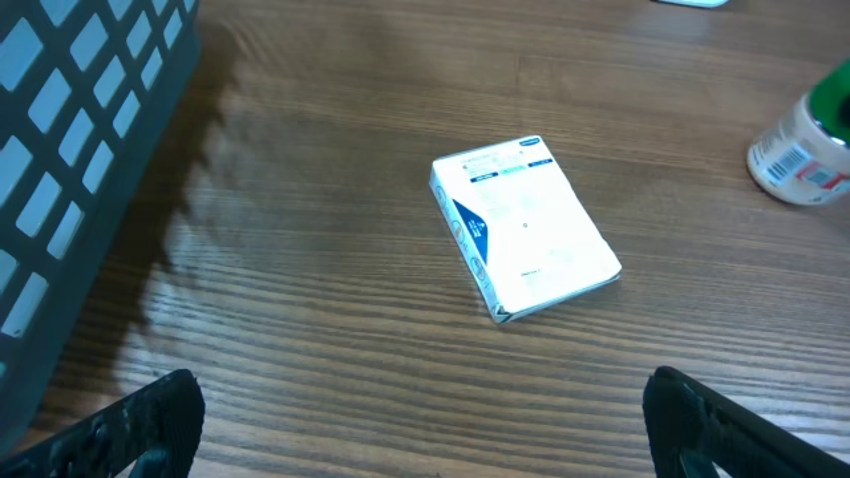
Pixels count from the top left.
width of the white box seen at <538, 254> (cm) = 8.0
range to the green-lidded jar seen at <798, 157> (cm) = 28.9
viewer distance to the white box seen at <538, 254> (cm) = 24.9
